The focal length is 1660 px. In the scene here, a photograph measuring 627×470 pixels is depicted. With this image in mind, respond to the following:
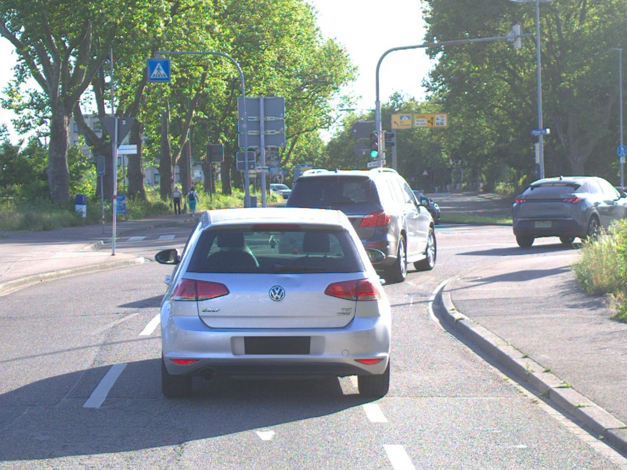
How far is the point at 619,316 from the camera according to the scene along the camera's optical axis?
19341 millimetres

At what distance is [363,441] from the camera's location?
1057 centimetres

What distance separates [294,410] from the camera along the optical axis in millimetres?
12104

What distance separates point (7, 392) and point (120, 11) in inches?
2085

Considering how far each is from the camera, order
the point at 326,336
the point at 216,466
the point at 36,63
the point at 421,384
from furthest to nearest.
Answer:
the point at 36,63, the point at 421,384, the point at 326,336, the point at 216,466

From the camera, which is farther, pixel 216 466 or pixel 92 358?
pixel 92 358

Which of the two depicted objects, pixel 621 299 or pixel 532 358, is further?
pixel 621 299

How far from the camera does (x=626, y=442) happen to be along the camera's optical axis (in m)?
10.7

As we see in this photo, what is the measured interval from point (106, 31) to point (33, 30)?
12.3 feet

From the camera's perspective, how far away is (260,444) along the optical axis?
10610 mm

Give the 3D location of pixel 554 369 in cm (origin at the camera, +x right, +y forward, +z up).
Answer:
(205, 1416, -114)

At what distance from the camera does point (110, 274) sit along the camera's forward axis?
31.3m

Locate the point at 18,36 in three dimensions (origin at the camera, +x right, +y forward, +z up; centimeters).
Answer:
(-1315, 7373, 880)

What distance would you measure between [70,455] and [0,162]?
6918 centimetres

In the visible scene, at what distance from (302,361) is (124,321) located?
8.87 m

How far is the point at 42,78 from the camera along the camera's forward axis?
73.0 m

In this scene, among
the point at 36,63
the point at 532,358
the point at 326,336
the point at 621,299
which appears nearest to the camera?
the point at 326,336

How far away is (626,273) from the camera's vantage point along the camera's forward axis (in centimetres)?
2197

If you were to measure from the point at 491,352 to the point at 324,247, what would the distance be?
16.4ft

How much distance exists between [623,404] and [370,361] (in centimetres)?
188

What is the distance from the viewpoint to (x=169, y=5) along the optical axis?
2702 inches

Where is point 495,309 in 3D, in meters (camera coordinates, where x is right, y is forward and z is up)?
(2.23, 20.43, -0.91)

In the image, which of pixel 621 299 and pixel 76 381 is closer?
pixel 76 381
